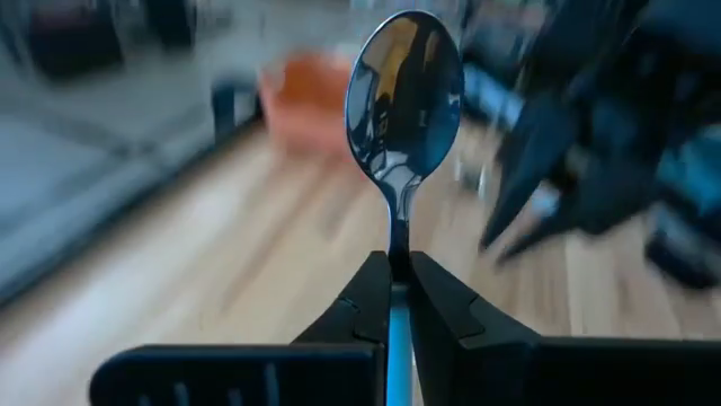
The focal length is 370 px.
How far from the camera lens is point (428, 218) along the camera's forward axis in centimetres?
39.5

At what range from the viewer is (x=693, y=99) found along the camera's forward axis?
16.2 cm

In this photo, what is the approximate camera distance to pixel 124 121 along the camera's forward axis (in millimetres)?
2140

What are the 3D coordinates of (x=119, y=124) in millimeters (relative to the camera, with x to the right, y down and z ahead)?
(-1412, -474, 2101)

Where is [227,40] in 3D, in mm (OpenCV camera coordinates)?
(-1264, -1544, 3371)

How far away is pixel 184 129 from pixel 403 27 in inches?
91.81

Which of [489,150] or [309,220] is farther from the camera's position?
[489,150]

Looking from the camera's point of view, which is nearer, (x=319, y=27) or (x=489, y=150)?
(x=489, y=150)

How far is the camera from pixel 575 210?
0.580 ft

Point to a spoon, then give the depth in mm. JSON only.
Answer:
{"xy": [402, 84], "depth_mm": 99}

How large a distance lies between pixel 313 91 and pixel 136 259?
34.7 cm

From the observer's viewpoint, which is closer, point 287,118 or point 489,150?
point 287,118

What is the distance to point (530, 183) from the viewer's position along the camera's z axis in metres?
0.178

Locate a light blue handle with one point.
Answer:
(393,337)

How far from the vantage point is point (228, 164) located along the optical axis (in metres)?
0.440

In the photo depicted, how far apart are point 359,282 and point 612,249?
0.398 meters

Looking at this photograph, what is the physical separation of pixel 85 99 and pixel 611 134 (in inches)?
114.73

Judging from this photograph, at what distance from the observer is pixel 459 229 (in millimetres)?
386

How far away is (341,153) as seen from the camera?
0.465 metres
